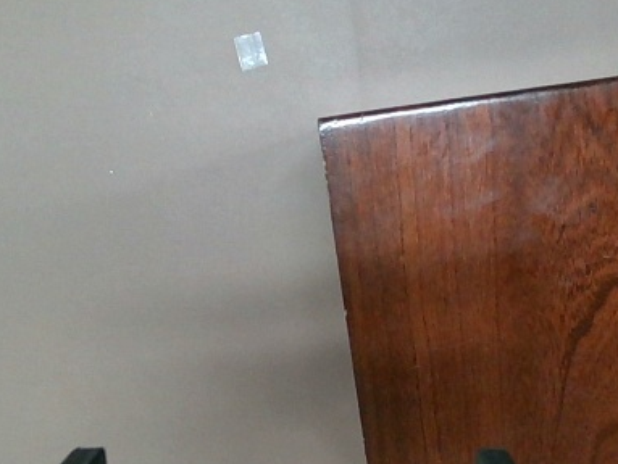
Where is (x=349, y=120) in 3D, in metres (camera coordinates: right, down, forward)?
(0.023, -0.063, 0.350)

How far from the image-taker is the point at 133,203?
1.876 ft

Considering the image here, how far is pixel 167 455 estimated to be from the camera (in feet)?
1.983

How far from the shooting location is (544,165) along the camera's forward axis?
1.130ft

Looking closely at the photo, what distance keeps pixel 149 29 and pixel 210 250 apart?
20.2 centimetres

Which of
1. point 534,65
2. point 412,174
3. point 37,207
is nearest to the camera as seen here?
point 412,174

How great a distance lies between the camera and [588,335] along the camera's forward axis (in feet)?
1.168

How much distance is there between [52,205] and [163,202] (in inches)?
4.04

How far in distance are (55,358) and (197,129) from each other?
0.256 m

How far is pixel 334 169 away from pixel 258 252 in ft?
0.769

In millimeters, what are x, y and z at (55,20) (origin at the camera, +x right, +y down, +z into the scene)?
(-222, -186, 552)

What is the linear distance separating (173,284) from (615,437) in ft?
1.255

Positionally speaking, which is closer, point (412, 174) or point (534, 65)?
point (412, 174)

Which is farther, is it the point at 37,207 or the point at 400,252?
the point at 37,207

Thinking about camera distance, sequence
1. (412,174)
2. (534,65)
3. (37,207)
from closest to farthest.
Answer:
1. (412,174)
2. (534,65)
3. (37,207)

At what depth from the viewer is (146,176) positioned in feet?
1.862

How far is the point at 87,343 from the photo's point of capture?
59.3 cm

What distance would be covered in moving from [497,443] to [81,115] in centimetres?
43.6

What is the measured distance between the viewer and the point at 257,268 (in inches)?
22.60

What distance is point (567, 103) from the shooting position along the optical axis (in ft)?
1.114

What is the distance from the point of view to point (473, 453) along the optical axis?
37.0 cm

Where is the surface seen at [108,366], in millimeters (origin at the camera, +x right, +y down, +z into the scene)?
(-188, 127, 595)
